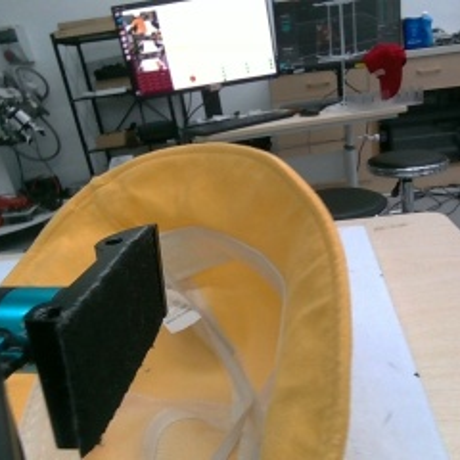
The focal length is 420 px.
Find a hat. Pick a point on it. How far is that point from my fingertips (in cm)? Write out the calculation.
Where the fingertips would meet: at (320, 253), depth ≈ 11.2 cm
Hat: at (384, 60), depth ≈ 153.7 cm
Ahead = object depth − fingertip depth = 153.7 − 11.2 = 142.5 cm
Right of the fingertips ≈ 34.7 cm
Down from the fingertips ≈ -63.1 cm
Straight-line distance = √(ahead² + right² + down²) = √(142.5² + 34.7² + (-63.1)²) = 159.7 cm
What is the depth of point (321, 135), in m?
2.58
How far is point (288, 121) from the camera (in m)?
1.58
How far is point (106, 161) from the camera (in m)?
3.31
